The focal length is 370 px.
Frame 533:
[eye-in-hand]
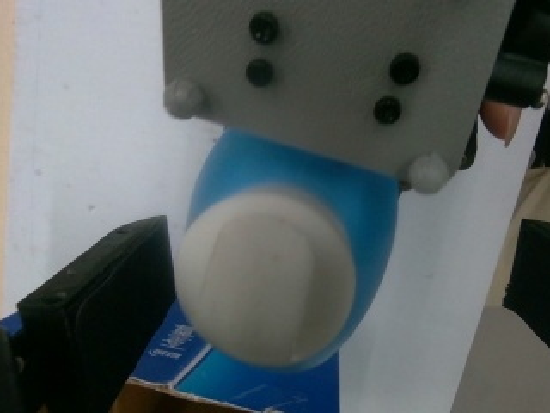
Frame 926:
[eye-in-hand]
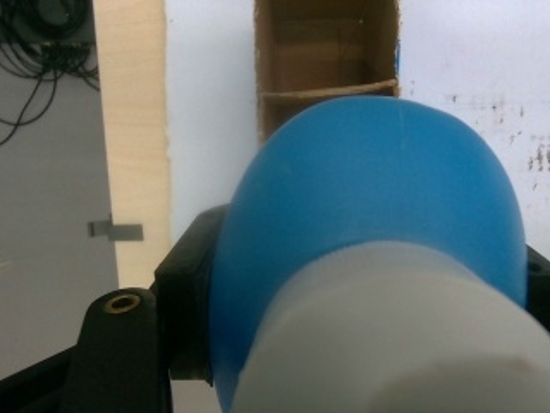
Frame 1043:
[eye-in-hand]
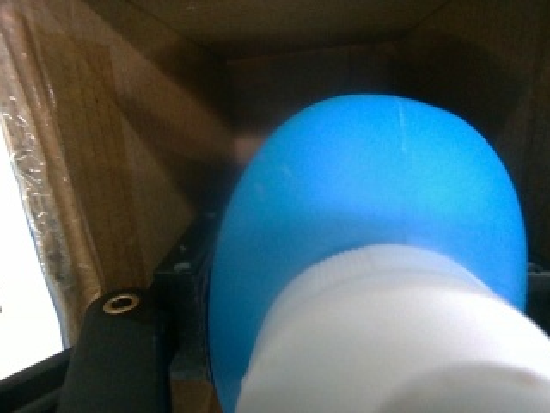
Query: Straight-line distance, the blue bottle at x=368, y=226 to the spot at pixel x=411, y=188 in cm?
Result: 1.0 cm
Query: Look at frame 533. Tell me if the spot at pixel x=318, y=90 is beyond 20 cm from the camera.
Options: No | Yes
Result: No
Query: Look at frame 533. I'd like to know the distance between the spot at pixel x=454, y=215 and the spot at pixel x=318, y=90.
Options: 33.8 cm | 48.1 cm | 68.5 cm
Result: 33.8 cm
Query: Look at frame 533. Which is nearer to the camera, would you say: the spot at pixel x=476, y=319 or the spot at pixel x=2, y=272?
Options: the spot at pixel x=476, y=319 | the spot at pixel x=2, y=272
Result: the spot at pixel x=476, y=319
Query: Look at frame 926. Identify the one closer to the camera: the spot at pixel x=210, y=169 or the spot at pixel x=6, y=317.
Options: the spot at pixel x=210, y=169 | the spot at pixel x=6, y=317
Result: the spot at pixel x=210, y=169
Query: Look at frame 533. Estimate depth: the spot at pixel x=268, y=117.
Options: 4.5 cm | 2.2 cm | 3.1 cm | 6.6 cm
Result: 6.6 cm
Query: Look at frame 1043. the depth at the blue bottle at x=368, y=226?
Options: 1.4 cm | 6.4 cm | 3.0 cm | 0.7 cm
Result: 6.4 cm
